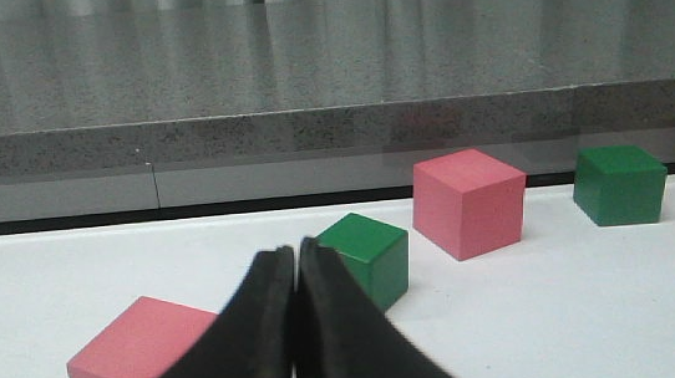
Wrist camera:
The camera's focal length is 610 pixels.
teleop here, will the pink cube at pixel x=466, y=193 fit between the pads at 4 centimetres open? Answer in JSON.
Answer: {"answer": false}
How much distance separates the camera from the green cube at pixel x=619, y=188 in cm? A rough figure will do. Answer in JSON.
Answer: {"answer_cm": 48}
